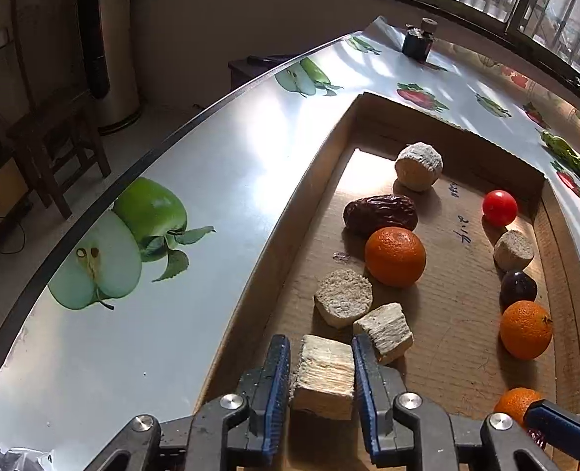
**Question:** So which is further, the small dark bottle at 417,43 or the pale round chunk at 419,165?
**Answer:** The small dark bottle

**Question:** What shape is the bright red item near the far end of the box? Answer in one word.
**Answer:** Round

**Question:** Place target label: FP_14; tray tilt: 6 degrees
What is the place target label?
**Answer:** FP_14

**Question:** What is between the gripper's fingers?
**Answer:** A pale, block-shaped chunk

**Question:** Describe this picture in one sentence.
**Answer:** A gripper reaches into a shallow brown box of small fruits and pale chunks, set on a table covering printed with fruit and vegetables.

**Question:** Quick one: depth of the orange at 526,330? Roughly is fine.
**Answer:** Roughly 12 cm

